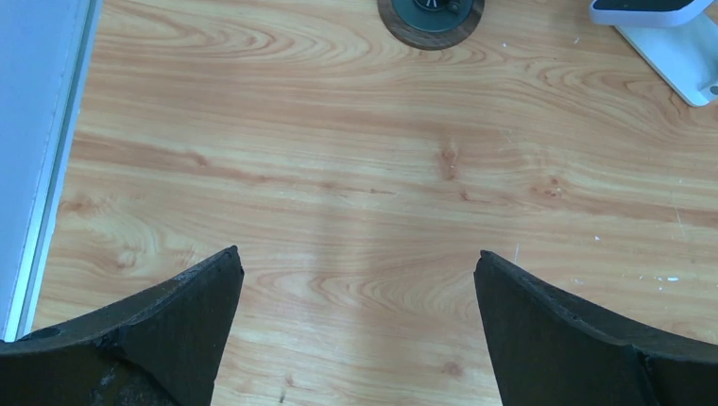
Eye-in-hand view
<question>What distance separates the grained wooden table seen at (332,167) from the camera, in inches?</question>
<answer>~13.6 inches</answer>
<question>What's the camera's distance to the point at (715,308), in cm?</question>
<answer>~32.9 centimetres</answer>
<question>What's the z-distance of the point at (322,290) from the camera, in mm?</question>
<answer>~333 millimetres</answer>
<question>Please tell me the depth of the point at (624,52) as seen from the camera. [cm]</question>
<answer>~35.7 centimetres</answer>
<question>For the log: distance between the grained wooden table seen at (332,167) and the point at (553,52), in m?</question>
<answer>~0.219 metres</answer>
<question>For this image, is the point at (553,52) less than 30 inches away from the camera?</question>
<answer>yes</answer>
